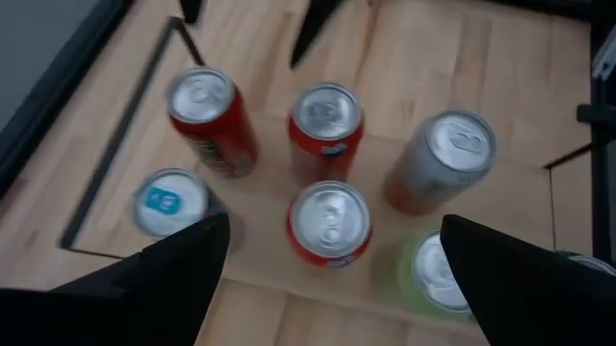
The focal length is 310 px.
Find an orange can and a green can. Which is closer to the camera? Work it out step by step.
Orange can: at (325, 115), depth ≈ 24.8 cm
Green can: at (414, 282), depth ≈ 20.7 cm
Comparison: 20.7 < 24.8
Closer: green can
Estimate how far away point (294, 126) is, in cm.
25.1
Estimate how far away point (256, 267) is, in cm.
32.4
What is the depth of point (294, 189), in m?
0.353
